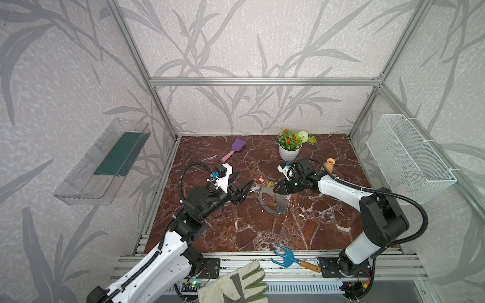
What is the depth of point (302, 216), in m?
0.889
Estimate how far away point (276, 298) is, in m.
0.702
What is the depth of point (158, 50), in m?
0.857
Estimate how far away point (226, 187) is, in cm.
59.9
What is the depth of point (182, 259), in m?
0.631
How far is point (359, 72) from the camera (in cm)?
94.7
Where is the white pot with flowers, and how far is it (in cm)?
(290, 144), 99.5 cm
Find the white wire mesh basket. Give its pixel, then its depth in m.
(412, 177), 0.777 m
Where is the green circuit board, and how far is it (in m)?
(193, 285), 0.718 m
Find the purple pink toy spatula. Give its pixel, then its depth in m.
(238, 144), 1.175 m
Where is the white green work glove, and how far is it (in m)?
(246, 285), 0.710 m
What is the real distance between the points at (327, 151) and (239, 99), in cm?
62.5
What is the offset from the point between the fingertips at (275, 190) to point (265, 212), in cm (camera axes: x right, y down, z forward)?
-4.7, 11.0, 1.7
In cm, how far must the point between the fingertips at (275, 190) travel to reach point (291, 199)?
12.3
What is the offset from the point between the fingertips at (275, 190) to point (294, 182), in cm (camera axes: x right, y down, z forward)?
6.9, -5.3, -9.7
